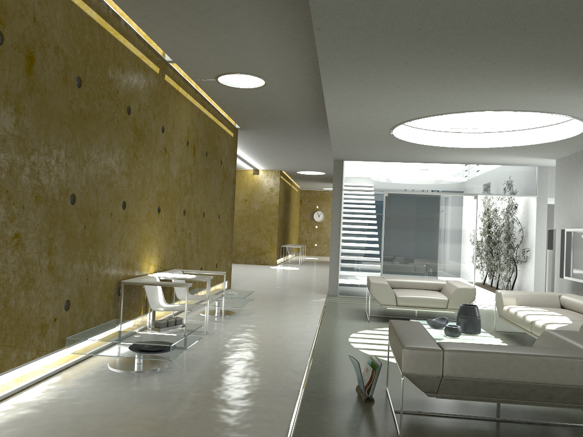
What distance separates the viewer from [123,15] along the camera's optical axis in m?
5.08

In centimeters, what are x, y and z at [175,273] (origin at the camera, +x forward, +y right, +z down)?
(641, -147, 70)

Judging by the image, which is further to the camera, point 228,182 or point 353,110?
point 228,182

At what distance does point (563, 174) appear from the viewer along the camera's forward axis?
8.49 meters

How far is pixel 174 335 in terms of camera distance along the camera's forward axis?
4432mm

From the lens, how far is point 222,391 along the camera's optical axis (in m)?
3.91

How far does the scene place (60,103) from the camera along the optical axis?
405cm

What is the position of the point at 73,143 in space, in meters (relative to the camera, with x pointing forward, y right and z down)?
(4.27, -1.84, -0.63)

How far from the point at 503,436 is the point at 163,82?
521cm

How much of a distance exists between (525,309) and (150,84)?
522 centimetres

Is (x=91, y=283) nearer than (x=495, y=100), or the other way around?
(x=91, y=283)

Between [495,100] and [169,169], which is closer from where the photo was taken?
[495,100]

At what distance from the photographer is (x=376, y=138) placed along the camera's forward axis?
7611 millimetres

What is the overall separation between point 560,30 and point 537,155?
5.61 meters

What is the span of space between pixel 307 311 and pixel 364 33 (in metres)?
5.13

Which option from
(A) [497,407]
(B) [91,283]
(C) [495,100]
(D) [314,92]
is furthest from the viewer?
(D) [314,92]

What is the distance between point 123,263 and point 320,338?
7.90 ft

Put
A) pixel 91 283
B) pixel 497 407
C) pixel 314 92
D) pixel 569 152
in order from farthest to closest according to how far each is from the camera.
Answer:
pixel 569 152, pixel 314 92, pixel 91 283, pixel 497 407

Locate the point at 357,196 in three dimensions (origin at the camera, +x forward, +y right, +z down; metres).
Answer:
(10.01, 1.32, -0.45)

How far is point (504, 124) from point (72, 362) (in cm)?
650

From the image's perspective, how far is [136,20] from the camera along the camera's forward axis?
16.6ft

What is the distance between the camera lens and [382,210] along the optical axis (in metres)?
9.95

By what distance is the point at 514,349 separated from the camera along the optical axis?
3.16 m
